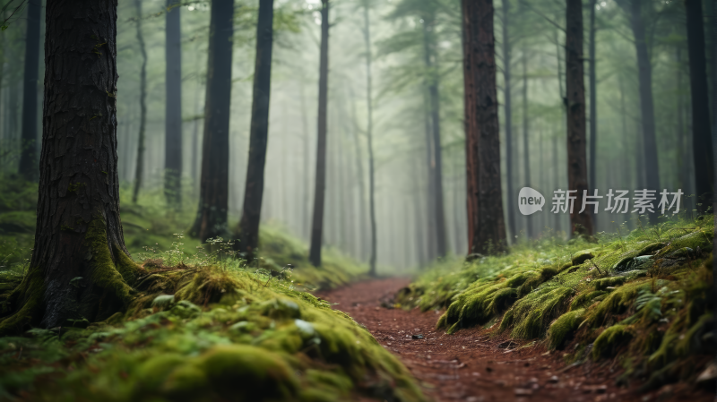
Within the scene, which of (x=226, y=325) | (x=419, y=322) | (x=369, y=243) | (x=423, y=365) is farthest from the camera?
(x=369, y=243)

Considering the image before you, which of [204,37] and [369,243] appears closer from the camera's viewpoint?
[204,37]

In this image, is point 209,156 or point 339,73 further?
point 339,73

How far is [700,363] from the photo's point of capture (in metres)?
2.80

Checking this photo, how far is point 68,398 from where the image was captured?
6.87 ft

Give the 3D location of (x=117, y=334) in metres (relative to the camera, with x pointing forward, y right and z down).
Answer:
(3.41, -2.07, 1.15)

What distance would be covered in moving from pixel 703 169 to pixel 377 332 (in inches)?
464

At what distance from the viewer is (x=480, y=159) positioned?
10.4 metres

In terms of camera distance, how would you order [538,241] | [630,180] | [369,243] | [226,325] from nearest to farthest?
[226,325] → [538,241] → [630,180] → [369,243]

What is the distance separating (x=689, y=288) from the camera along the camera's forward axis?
3.17 metres

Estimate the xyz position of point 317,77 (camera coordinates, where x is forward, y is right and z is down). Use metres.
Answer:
(25.62, -2.63, -7.99)

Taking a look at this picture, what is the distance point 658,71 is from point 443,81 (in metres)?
16.8

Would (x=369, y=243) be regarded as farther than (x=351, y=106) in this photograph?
Yes

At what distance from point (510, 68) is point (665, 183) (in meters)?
19.8

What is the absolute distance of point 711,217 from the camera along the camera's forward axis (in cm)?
507

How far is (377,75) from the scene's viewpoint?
23.9 m

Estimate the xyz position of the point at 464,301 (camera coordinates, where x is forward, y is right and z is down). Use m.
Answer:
(6.65, 1.78, 1.68)

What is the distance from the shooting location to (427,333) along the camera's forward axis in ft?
21.0

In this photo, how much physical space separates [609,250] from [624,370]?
287 centimetres

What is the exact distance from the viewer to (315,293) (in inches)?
479

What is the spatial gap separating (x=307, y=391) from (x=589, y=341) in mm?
2999

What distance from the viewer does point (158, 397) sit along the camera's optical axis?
213 centimetres

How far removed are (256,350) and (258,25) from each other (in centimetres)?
1093
